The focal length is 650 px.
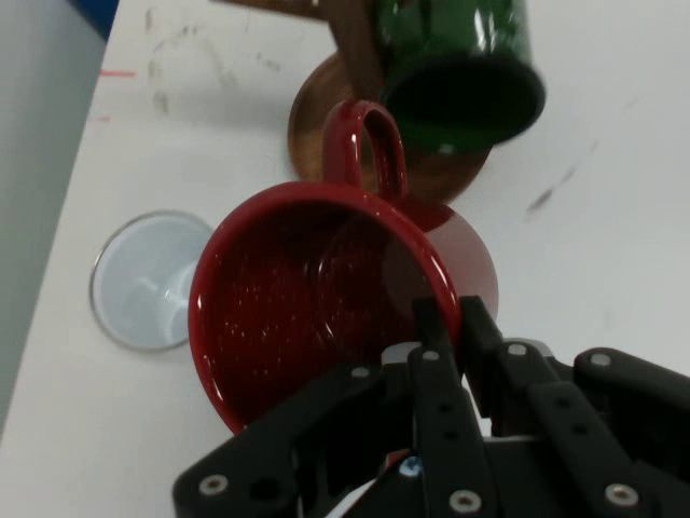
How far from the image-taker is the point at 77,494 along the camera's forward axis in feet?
1.480

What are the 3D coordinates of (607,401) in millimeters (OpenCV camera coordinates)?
(57, 31, 143)

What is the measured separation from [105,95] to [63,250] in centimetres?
13.8

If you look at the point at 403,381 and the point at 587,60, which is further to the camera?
the point at 587,60

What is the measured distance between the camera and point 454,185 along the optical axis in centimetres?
42.1

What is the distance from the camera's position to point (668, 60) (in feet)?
1.522

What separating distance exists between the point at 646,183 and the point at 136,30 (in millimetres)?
426

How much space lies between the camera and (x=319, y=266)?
0.261m

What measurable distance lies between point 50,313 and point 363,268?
33.4 centimetres

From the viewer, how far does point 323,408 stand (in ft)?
0.430

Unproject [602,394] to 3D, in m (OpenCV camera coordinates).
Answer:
(0.056, 0.030, 0.143)

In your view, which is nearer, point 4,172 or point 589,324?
point 589,324

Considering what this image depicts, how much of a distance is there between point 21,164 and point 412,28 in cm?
40.7

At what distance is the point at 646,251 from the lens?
42.7 centimetres

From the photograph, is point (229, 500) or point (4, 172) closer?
point (229, 500)

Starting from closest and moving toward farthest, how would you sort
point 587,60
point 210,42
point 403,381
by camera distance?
1. point 403,381
2. point 587,60
3. point 210,42

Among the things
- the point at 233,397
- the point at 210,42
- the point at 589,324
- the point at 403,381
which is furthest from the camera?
the point at 210,42

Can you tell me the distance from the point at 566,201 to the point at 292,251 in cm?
26.4

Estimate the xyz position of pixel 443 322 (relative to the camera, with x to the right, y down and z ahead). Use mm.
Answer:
(27, 17, 176)

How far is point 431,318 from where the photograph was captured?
0.178m

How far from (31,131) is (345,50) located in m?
0.377

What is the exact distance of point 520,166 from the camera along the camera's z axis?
18.08 inches

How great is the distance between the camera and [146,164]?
1.715ft
